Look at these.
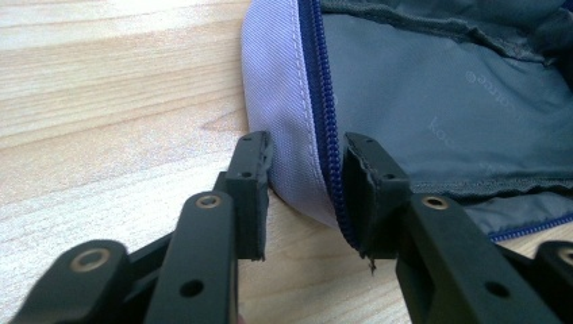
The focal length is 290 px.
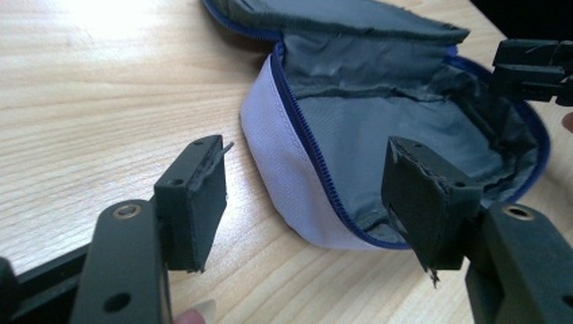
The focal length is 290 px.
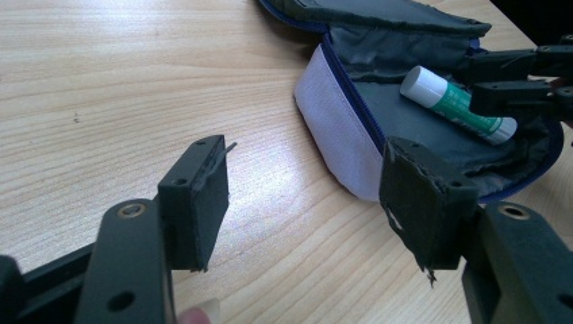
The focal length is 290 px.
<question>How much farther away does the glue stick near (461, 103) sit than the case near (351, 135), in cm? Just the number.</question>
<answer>6.8</answer>
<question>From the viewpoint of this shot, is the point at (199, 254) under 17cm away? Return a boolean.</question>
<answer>True</answer>
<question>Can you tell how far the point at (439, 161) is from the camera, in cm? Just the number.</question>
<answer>8.8</answer>
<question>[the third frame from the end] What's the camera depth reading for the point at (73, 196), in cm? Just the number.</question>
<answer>9.0</answer>
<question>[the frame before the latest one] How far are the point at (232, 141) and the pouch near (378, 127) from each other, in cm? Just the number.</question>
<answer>10.5</answer>
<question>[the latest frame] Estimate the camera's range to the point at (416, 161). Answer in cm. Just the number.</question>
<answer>8.7</answer>
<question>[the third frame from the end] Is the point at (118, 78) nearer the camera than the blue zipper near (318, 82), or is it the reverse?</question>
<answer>blue zipper near (318, 82)</answer>
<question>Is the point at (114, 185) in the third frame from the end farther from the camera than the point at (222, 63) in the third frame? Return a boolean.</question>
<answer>False</answer>
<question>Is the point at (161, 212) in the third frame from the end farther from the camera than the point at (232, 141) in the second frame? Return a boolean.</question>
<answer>False</answer>
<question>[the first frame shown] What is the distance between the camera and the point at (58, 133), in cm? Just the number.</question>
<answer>9.4</answer>
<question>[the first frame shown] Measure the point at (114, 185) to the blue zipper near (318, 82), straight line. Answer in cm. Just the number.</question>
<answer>7.2</answer>
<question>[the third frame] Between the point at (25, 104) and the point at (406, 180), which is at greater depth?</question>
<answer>point at (25, 104)</answer>
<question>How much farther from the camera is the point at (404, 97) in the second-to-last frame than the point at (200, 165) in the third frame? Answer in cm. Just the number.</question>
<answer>15.5</answer>
